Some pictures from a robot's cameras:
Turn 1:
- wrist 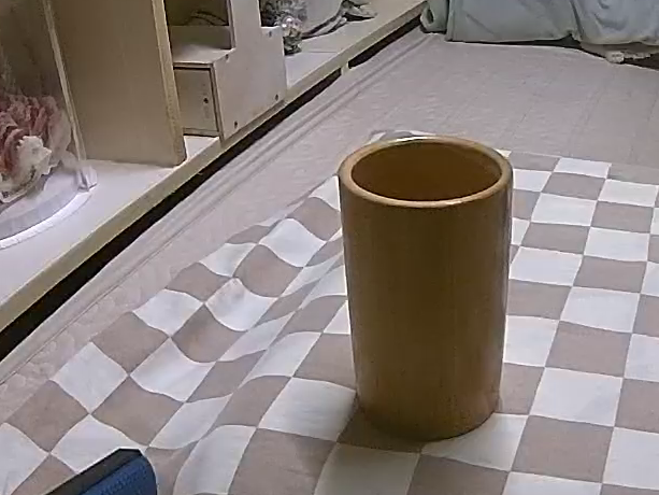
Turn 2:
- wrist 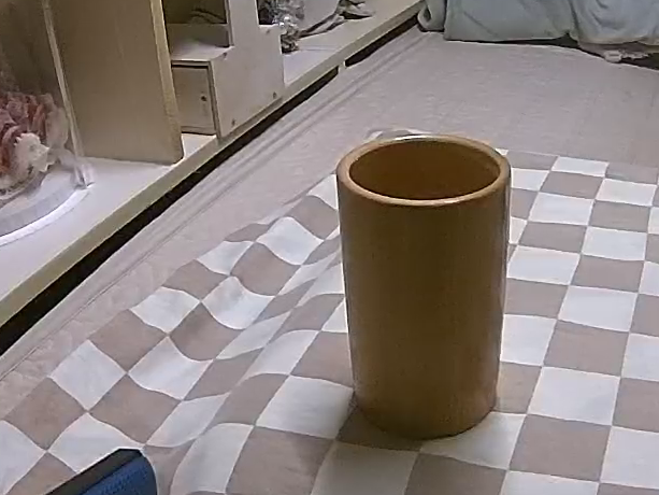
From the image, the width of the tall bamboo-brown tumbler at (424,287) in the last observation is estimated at 6.8cm.
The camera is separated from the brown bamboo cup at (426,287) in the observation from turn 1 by 31.9cm.
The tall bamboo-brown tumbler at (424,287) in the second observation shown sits 31.9cm from the camera.
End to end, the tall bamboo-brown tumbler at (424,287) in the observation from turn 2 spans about 13.7cm.
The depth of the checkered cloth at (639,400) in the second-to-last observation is 37.7cm.
